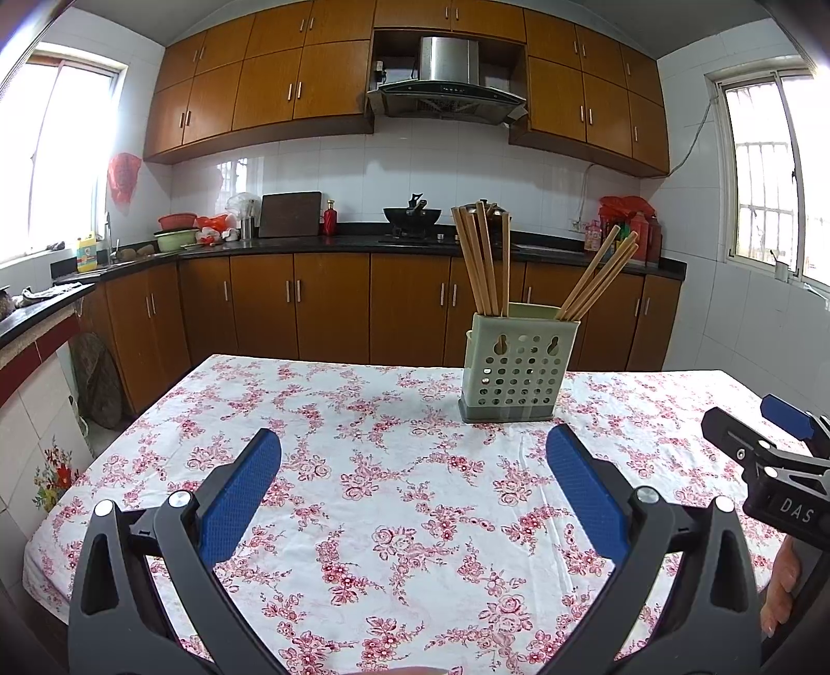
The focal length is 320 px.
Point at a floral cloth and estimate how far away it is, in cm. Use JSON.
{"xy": [407, 535], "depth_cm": 22.6}
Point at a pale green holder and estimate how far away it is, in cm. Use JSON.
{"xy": [517, 359], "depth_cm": 36.2}
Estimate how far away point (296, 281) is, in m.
1.465
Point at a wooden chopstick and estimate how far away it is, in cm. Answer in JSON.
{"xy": [456, 212], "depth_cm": 27.1}
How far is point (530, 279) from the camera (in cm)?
149.2
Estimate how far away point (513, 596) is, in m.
0.167
